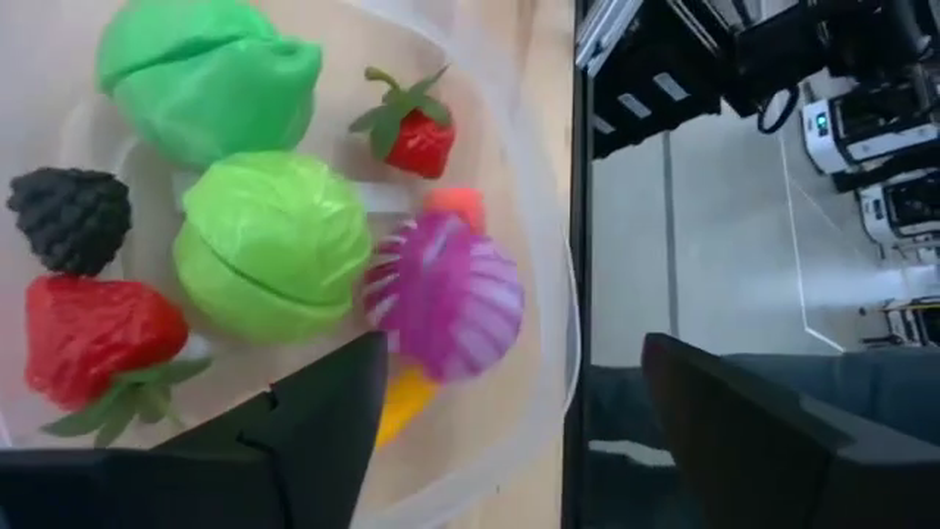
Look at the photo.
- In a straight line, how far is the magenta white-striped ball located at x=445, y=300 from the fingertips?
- About 1.9 inches
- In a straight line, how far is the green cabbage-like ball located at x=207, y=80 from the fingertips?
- About 3.8 inches
